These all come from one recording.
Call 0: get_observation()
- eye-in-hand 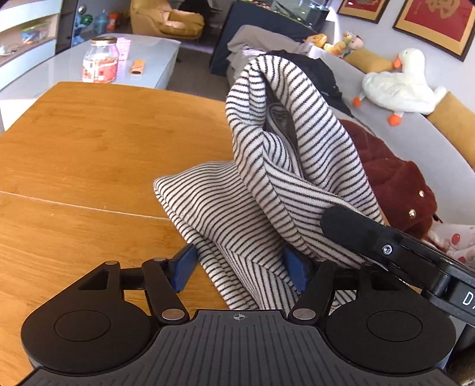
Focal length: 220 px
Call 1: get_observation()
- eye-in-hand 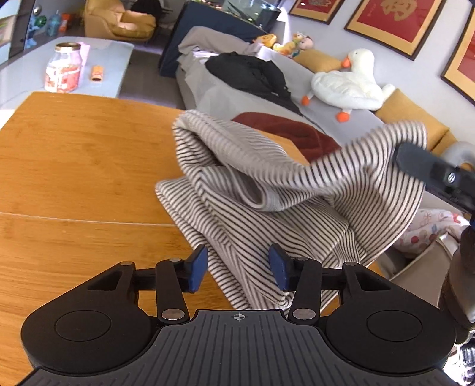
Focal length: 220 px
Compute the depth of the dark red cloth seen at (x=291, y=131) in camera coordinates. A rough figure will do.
0.7 m.
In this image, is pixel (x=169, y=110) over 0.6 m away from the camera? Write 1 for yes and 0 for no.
0
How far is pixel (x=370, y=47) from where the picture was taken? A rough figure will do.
1.1 m.
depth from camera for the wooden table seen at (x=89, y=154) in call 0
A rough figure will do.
0.2 m.
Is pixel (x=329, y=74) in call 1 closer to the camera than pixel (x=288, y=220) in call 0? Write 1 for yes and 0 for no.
0
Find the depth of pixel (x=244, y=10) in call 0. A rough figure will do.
1.6 m.
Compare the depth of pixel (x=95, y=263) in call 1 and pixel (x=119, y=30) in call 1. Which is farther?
Pixel (x=119, y=30) in call 1.
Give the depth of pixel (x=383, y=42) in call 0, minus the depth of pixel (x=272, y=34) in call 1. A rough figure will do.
-0.8 m.
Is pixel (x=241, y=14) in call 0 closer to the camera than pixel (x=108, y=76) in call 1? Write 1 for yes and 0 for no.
0
